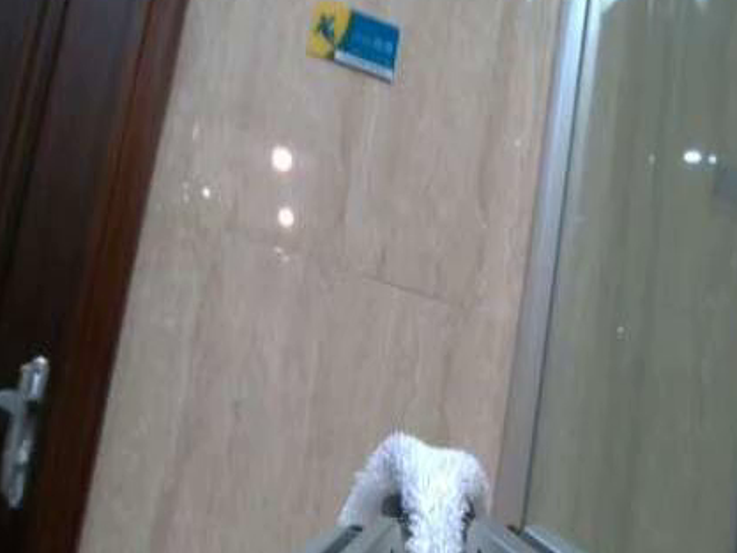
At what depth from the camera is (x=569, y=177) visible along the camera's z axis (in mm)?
732

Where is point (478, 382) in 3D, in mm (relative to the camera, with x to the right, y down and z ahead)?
(139, 99, 702)

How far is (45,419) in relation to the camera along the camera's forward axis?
2.367 ft

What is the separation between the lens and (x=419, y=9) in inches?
29.88

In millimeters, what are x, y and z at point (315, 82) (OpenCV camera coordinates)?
(-62, -181, 735)

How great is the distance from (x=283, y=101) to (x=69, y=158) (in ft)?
0.94

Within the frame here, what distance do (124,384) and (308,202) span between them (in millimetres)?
265

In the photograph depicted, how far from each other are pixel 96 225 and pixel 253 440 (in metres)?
0.26

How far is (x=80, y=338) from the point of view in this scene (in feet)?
2.14

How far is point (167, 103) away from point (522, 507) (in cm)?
55.2

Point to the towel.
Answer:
(416, 488)

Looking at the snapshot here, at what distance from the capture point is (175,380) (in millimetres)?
672

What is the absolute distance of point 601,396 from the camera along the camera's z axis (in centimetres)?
69.3

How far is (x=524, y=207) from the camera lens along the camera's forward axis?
741 millimetres

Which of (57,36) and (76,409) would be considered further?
(57,36)

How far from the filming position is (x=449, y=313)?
712 millimetres

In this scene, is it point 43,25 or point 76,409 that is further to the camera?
point 43,25
